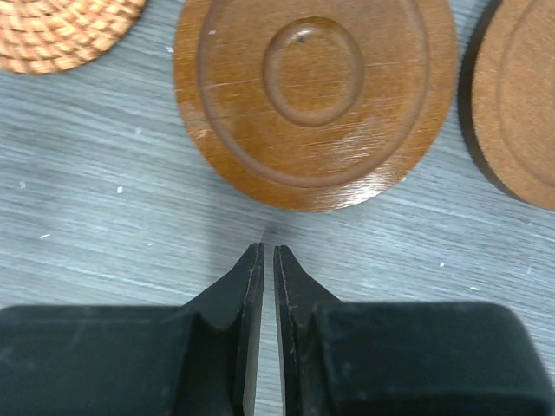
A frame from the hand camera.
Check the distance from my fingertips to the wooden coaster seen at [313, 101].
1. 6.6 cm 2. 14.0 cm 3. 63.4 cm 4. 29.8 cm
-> 1. 6.6 cm
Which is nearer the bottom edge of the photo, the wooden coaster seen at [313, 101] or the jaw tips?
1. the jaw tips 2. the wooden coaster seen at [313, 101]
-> 1. the jaw tips
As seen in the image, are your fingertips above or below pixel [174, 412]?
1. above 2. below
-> 1. above
